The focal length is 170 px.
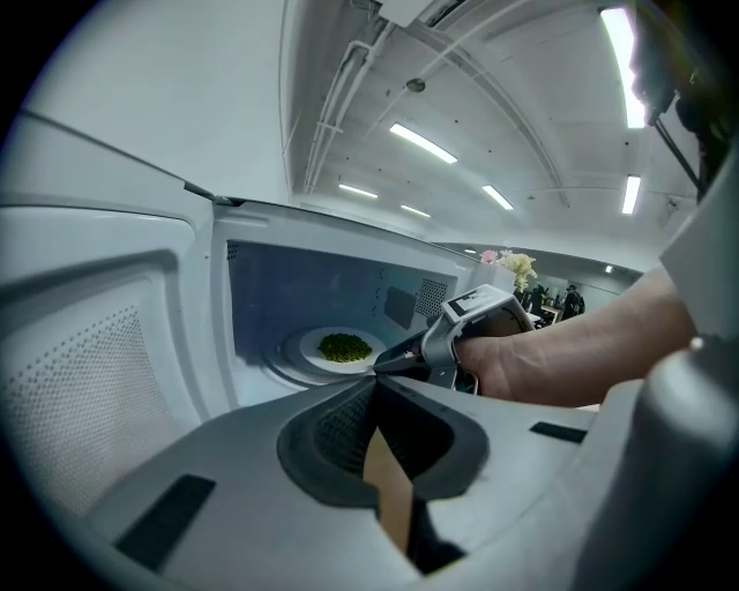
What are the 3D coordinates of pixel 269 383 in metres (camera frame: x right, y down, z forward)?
(-0.131, 0.116, 0.190)

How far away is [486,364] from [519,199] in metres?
5.70

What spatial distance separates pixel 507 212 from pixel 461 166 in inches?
88.98

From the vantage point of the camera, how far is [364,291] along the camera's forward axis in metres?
0.46

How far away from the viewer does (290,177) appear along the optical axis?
2909 millimetres

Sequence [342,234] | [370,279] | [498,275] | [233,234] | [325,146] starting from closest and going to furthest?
[233,234], [342,234], [498,275], [370,279], [325,146]

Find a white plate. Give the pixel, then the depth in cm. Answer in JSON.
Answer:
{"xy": [314, 341], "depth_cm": 28.9}

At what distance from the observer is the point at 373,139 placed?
296.7cm

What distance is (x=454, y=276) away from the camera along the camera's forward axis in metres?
0.24

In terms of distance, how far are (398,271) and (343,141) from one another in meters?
4.47

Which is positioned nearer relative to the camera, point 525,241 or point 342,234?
point 342,234

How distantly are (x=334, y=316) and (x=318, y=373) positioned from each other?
0.21 m

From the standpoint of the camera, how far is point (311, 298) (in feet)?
1.32

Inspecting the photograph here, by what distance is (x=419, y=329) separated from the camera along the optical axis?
0.995ft

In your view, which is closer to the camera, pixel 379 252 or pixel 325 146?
pixel 379 252

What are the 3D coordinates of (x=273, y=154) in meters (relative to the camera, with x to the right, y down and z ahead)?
(-0.951, -1.350, 1.279)

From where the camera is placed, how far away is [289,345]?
0.922 ft

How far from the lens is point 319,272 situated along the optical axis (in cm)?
39.8
